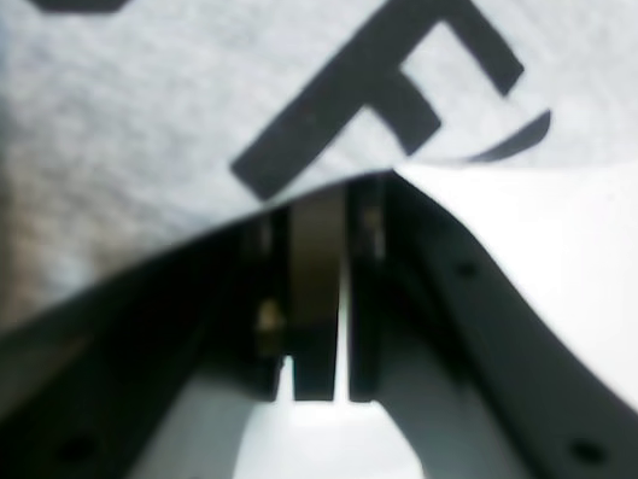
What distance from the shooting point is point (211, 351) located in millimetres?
75

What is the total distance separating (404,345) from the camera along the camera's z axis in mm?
87

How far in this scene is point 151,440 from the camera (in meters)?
0.061

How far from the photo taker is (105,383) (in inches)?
2.64

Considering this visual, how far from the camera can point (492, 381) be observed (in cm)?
6.5
